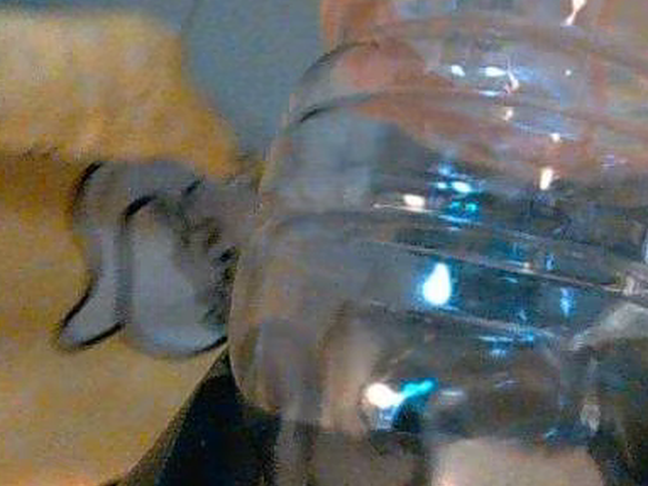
<question>Looking at this photo, what's the depth of pixel (46, 341), in m? A rough figure will do.</question>
<answer>0.38 m</answer>
<question>How far from the camera would you say pixel (95, 210) is, in m? A rough figure will do.</question>
<answer>0.43 m</answer>
<question>From this vantage point, how far off is pixel (183, 415), in m? A rough figure will do.</question>
<answer>0.07 m</answer>
<question>Pixel (183, 415) is how far from pixel (16, 114), in m? A rough figure will do.</question>
<answer>0.29 m</answer>
<question>Compute the depth of pixel (202, 419) in camera coordinates. (Unit: m) A rough figure will do.</question>
<answer>0.07 m</answer>
